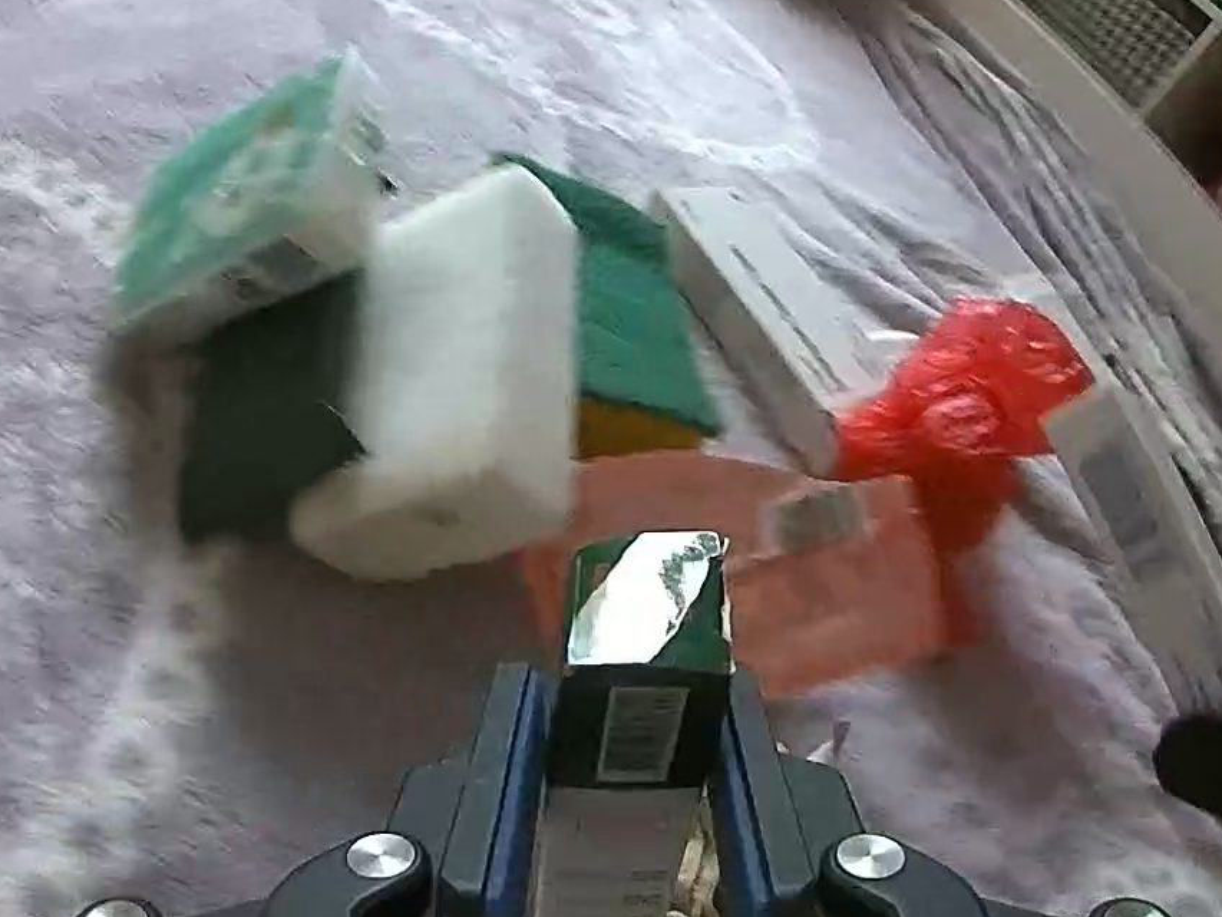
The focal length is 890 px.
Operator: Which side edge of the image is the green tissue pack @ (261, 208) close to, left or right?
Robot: Left.
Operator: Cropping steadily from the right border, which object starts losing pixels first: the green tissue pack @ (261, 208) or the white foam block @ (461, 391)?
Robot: The white foam block.
